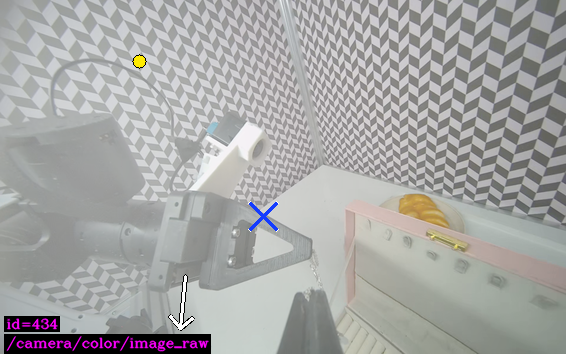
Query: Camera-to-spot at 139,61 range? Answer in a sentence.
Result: The estimated depth of the spot at 139,61 from the camera is 47.8 cm.
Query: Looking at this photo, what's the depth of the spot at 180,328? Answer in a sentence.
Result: The spot at 180,328 is at a depth of 44.6 cm.
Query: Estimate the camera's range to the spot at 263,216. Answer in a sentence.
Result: The spot at 263,216 is at a depth of 15.7 cm.
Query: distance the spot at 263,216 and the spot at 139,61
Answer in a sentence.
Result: Measured point to point, the spot at 263,216 and the spot at 139,61 are 56.5 cm apart.
